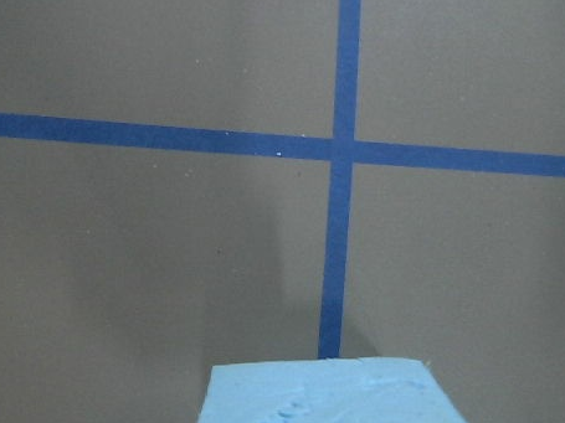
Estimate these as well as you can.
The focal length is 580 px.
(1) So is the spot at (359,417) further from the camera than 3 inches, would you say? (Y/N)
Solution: Y
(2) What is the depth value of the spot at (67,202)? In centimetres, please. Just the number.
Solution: 24.1
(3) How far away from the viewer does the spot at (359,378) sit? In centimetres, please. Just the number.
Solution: 17.3
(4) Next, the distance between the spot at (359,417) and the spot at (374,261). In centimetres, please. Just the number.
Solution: 11.4
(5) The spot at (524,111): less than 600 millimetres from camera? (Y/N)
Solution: Y
